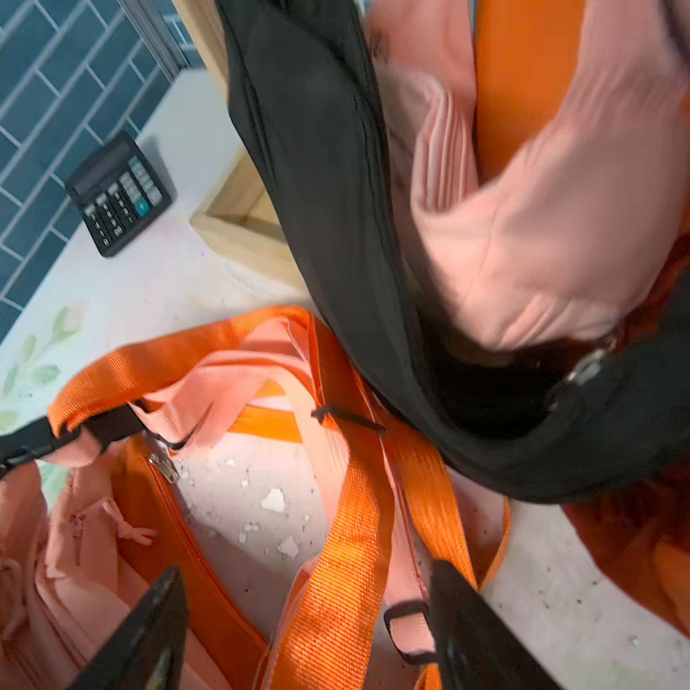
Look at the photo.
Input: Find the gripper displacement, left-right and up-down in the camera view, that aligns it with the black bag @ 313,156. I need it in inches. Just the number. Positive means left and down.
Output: -0.3, -3.3
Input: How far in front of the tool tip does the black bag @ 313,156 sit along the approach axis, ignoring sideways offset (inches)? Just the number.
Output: 6.3
